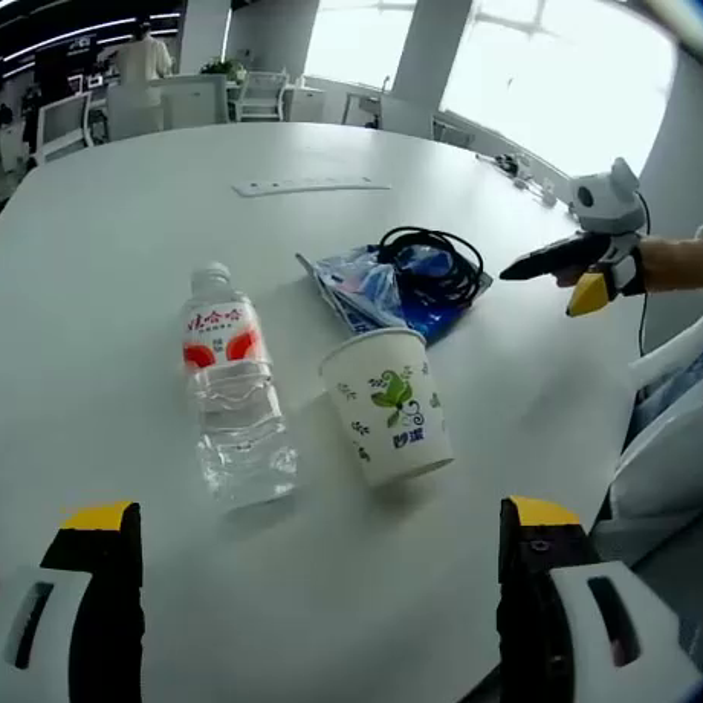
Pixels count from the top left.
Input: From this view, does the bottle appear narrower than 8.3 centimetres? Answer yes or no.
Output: Yes.
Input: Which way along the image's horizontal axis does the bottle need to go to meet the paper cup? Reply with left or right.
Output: Right.
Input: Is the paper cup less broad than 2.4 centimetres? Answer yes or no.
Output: No.
